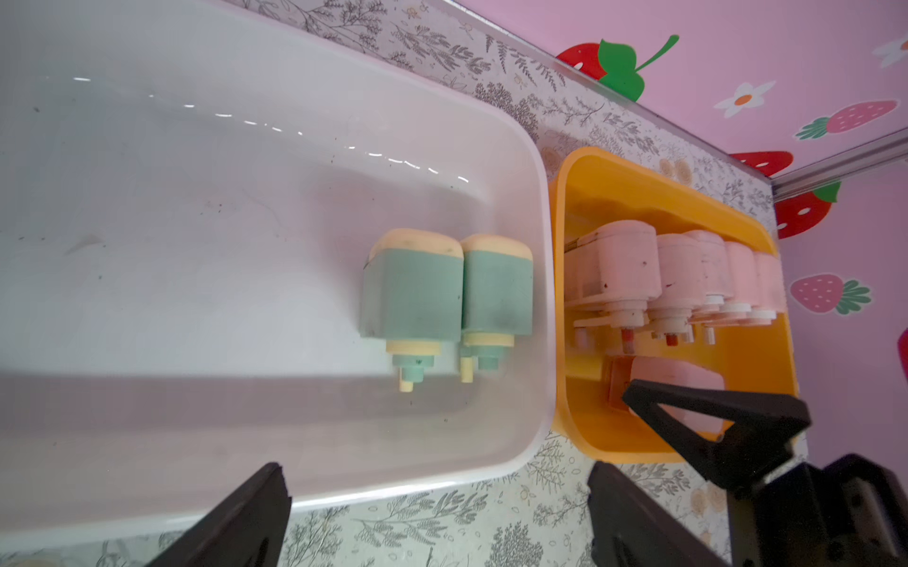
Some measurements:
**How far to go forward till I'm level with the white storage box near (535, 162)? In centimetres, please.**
21.2 cm.

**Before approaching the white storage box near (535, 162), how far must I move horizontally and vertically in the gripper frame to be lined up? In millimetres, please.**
76 mm to the right / 61 mm up.

